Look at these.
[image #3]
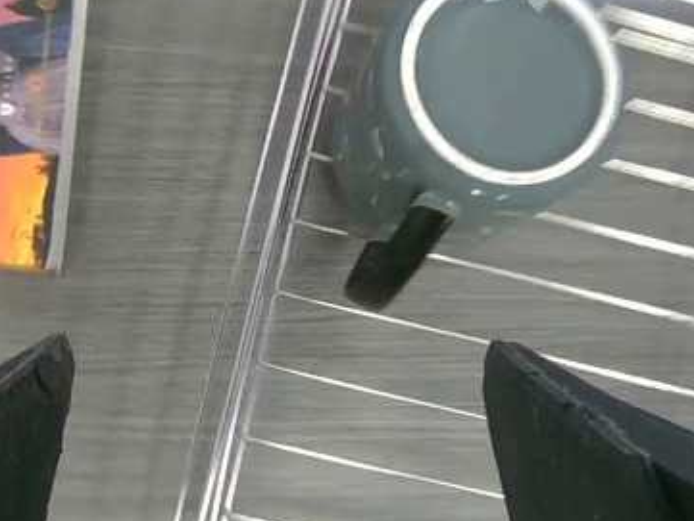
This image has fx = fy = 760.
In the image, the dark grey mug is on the right.
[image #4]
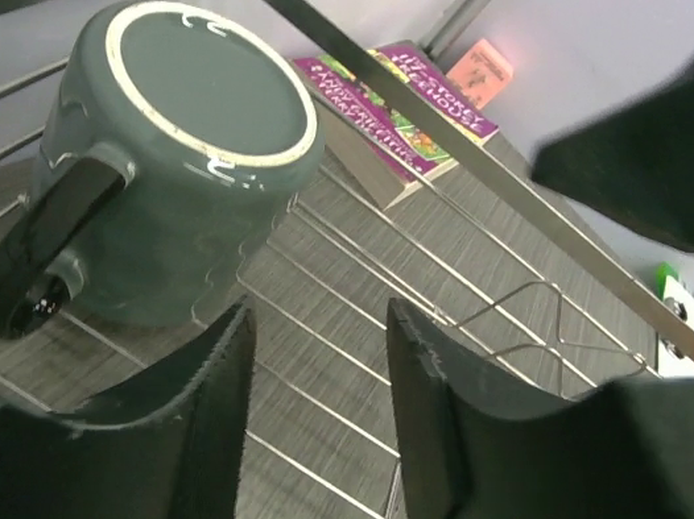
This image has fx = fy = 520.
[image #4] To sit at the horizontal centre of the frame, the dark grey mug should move right.
